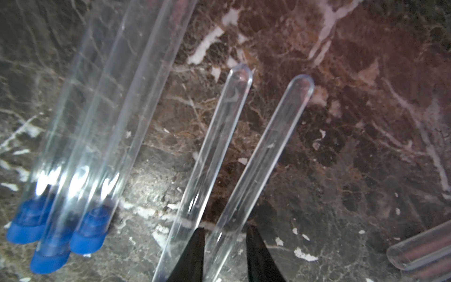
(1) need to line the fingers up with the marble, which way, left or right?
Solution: Right, I think.
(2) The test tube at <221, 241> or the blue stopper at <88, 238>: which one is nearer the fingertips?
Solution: The test tube is the closer one.
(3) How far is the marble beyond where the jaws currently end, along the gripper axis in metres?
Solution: Approximately 0.02 meters.
